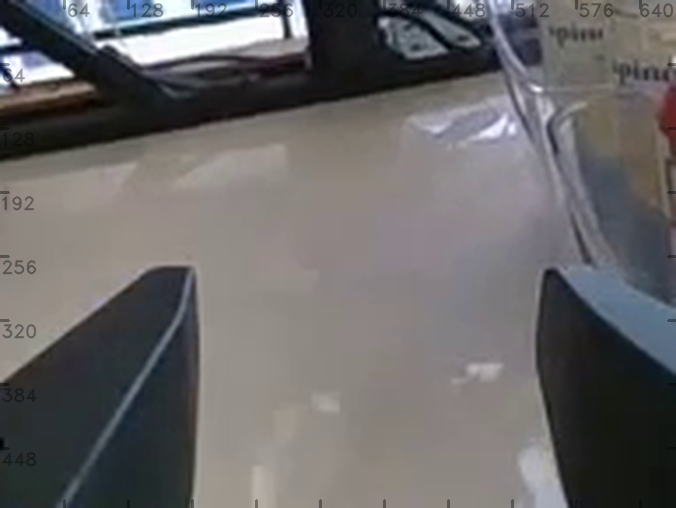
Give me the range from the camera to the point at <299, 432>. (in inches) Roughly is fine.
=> 16 in.
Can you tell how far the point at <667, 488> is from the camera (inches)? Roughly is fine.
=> 3 in.
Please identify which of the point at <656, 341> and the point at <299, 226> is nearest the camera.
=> The point at <656, 341>.
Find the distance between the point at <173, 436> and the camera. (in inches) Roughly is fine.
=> 4 in.
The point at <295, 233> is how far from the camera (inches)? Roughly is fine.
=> 22 in.
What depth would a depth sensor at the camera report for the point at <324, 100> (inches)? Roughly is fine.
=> 30 in.
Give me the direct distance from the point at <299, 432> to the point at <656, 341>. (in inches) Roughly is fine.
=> 13 in.
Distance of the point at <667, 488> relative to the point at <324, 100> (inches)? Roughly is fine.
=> 27 in.
